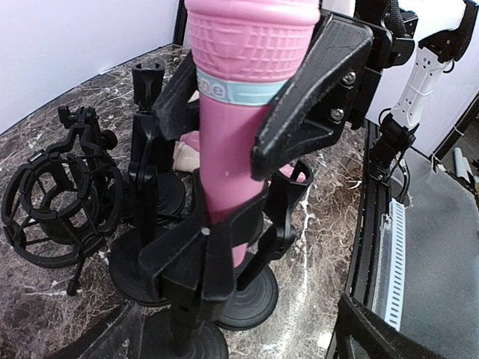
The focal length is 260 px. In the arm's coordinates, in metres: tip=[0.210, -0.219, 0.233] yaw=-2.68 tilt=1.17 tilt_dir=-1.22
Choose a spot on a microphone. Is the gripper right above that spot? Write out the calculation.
Microphone: pixel (250, 44)
Going straight down, the gripper lands at: (194, 351)
Offset right in the image: about -0.016 m, ignoring height (the point only appears right of the landing spot because of the viewpoint)
Offset up in the image: about 0.051 m
Image right, in the arm's axes = (cos(yaw), sin(yaw)) = (cos(-2.68), sin(-2.68)) = (-0.895, -0.445)
Image up, in the arm's axes = (-sin(yaw), cos(yaw)) = (0.445, -0.895)
Move = offset right * image right + offset up * image up = -0.016 * (-0.895, -0.445) + 0.051 * (0.445, -0.895) = (0.037, -0.039) m
Target = tip + move = (0.210, -0.219) + (0.037, -0.039) = (0.247, -0.258) m
Distance to move = sqrt(0.037^2 + (-0.039)^2) = 0.054 m
Lined up (within 0.02 m)? 0.054 >= 0.02, so no
